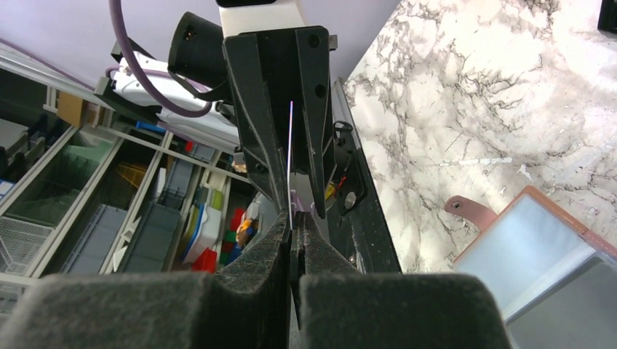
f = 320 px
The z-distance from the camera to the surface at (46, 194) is 207.0 cm.
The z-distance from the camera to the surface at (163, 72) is 40.1 cm.
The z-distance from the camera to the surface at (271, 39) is 20.1 cm.
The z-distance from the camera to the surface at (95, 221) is 204.5 cm.
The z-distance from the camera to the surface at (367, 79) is 64.4 cm.
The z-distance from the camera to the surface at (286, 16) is 20.1 cm.
